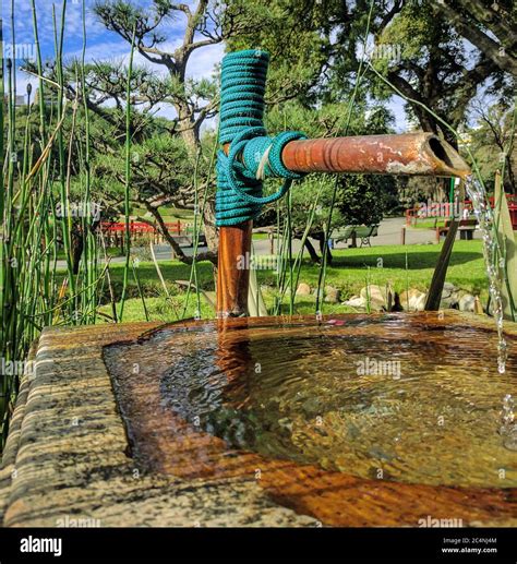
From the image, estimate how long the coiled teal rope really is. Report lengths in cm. 25 cm
